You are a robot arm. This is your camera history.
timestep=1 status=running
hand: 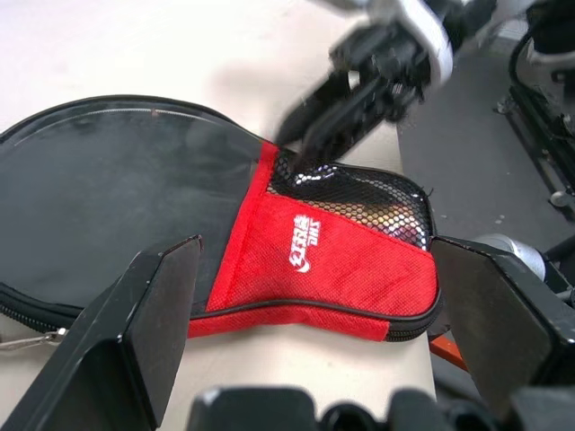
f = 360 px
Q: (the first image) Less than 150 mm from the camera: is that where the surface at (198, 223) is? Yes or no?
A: no
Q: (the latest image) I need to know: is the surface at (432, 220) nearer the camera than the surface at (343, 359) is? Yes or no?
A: no
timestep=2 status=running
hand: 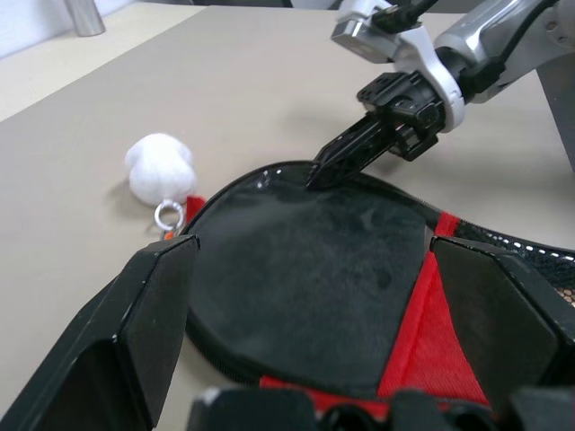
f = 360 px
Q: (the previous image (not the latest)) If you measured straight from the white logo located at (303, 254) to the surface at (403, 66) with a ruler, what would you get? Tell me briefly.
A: I'd say 123 mm.
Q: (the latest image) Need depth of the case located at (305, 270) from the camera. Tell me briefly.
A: Roughly 231 mm.
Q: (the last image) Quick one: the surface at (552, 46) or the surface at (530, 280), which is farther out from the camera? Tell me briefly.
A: I'd go with the surface at (552, 46).
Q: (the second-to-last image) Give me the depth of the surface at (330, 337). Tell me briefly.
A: The camera is 189 mm from the surface at (330, 337).
